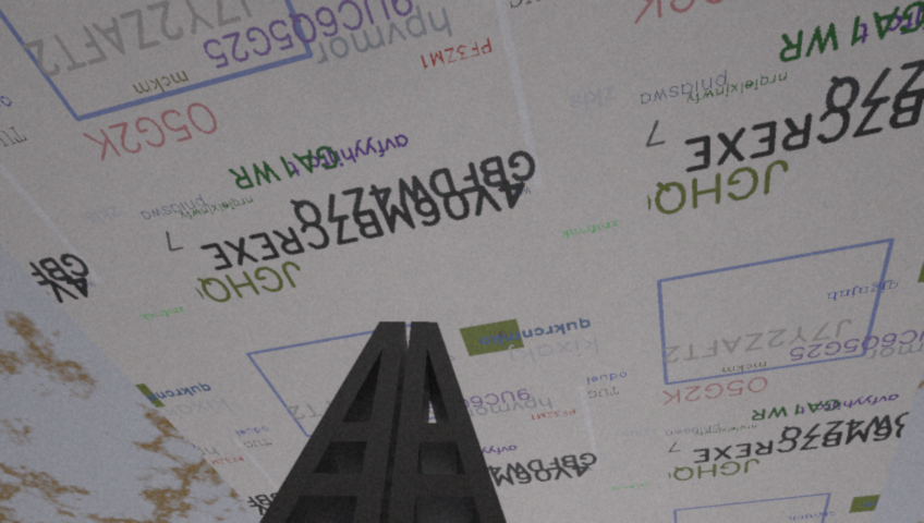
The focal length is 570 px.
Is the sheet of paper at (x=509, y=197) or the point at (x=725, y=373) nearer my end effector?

sheet of paper at (x=509, y=197)

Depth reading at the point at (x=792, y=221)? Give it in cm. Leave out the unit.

12.1

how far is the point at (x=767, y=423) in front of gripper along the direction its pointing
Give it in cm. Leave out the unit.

2.9

